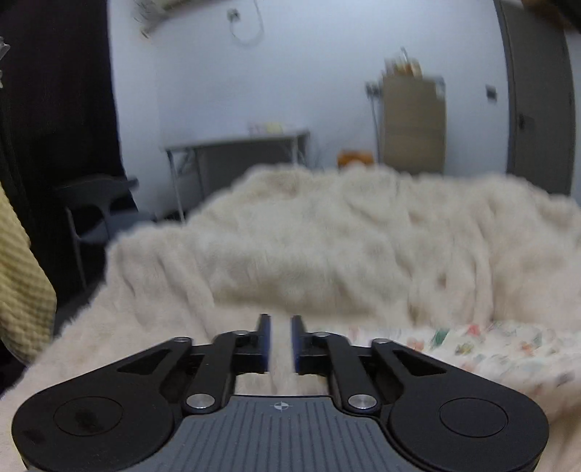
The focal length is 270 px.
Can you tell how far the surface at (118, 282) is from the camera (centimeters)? About 52.6cm.
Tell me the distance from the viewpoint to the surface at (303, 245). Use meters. About 0.509m.
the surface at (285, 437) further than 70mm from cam No.
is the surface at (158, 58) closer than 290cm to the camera Yes.
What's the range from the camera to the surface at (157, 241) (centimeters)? About 55.1cm.
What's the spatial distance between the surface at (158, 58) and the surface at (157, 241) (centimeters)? About 230.5cm.
